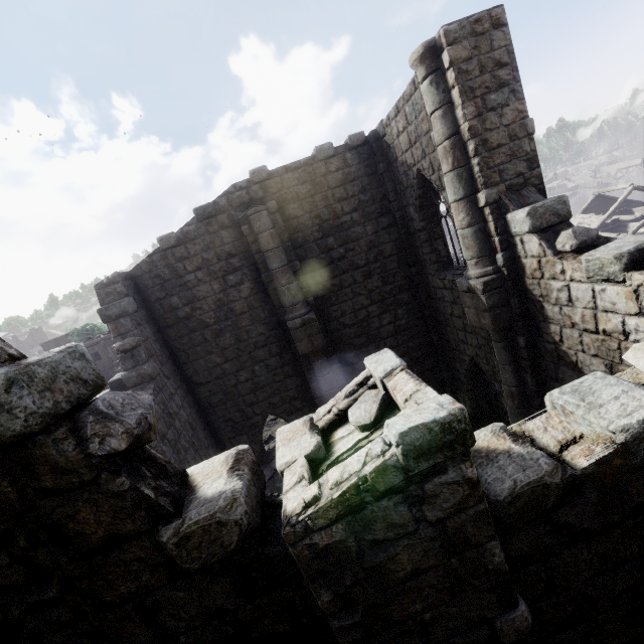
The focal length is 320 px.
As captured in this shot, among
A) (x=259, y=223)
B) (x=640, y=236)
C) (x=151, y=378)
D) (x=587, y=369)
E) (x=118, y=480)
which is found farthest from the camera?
(x=259, y=223)

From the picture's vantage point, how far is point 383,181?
36.0ft

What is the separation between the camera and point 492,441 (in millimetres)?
3104

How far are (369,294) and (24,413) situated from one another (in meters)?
10.6

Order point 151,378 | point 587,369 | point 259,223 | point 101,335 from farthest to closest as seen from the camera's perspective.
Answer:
point 101,335 > point 259,223 > point 151,378 > point 587,369

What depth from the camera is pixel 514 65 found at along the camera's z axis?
243 inches

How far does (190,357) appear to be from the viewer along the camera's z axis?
448 inches

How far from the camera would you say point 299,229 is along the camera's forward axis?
11.1m

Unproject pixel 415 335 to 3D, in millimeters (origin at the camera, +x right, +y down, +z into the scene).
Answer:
(3570, 521, 12352)

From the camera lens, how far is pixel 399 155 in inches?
383

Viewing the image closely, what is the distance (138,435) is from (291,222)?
9656 millimetres

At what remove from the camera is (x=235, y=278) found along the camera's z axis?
1106 centimetres

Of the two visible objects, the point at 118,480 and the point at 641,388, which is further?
the point at 641,388

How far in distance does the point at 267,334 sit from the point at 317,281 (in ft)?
8.65

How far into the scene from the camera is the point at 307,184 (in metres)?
10.8

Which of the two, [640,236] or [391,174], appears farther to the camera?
[391,174]

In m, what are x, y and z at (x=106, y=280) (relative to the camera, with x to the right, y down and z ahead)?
(-6.48, -1.25, 9.66)

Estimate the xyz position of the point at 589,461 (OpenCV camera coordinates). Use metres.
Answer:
(2.26, 1.18, 2.72)

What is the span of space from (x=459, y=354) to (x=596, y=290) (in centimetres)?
615

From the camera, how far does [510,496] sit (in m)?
2.60

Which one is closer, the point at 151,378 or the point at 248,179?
the point at 151,378

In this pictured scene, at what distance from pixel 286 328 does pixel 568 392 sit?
8.98 metres

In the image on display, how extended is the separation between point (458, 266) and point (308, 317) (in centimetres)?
494
